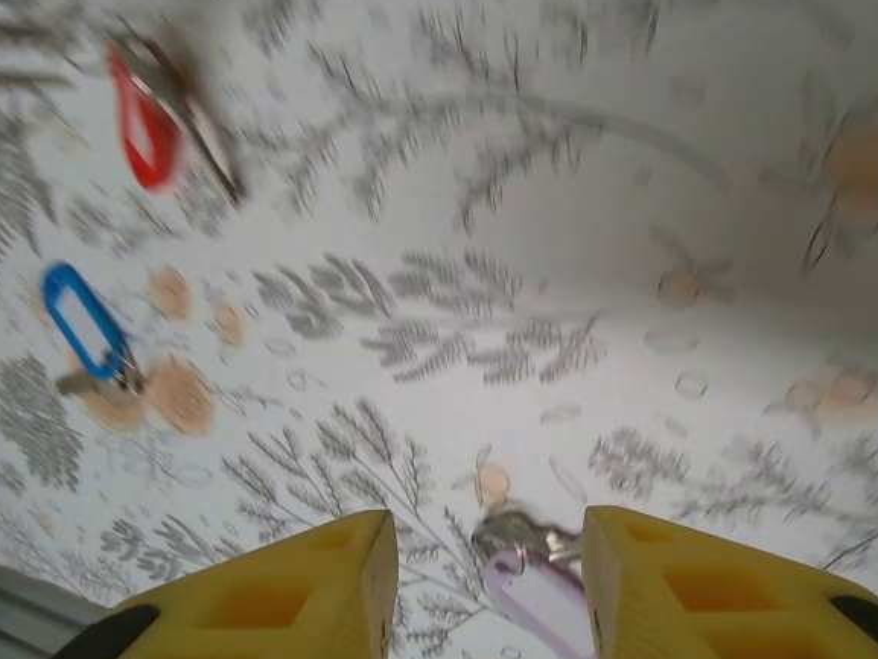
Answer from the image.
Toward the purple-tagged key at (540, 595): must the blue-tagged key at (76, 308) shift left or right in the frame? Right
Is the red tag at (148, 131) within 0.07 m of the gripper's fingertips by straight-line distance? Nope
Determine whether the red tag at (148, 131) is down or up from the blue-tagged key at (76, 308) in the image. Up
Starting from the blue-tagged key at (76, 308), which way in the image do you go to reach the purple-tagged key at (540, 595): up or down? Down
